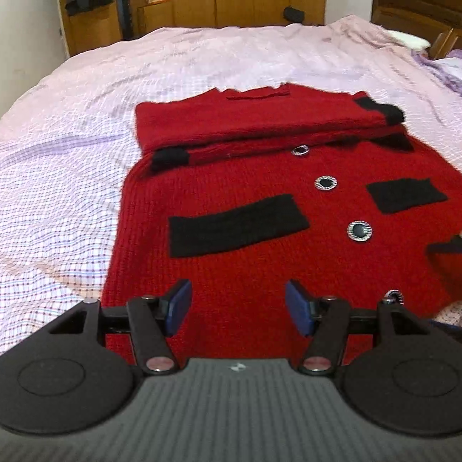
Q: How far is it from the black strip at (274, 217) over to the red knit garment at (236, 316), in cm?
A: around 9.9 centimeters
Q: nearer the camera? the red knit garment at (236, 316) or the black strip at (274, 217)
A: the red knit garment
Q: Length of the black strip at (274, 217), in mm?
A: around 121 millimeters
